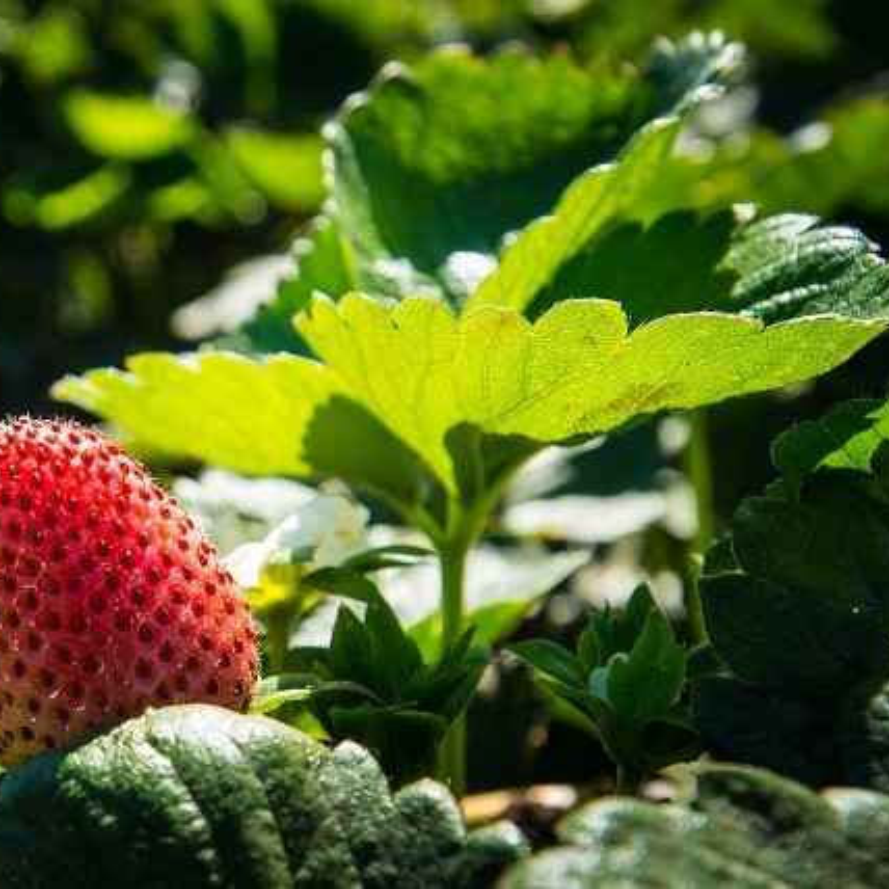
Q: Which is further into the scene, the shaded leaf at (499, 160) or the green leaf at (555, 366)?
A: shaded leaf
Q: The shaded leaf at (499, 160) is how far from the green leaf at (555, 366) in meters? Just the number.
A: 0.07
